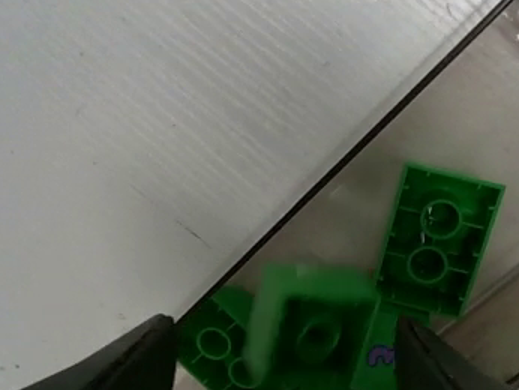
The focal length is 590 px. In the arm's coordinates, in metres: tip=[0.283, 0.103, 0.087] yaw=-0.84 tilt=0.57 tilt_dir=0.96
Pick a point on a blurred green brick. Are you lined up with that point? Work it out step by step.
Blurred green brick: at (306, 330)
Going straight down, the gripper lands at: (321, 242)
Error right in the picture ≈ -0.001 m
Error up in the picture ≈ -0.023 m
Picture right, in the arm's axes = (cos(yaw), sin(yaw)) = (cos(-0.84), sin(-0.84)) = (0.667, -0.745)
Picture up, in the arm's axes = (-sin(yaw), cos(yaw)) = (0.745, 0.667)
Move = error right × picture right + error up × picture up = -0.001 × (0.667, -0.745) + (-0.023) × (0.745, 0.667) = (-0.018, -0.015) m
Target = tip + move = (0.283, 0.103) + (-0.018, -0.015) = (0.265, 0.088) m
Length of the move = √((-0.018)² + (-0.015)²) = 0.023 m
Lined up (within 0.02 m)? 0.023 ≥ 0.02, so no
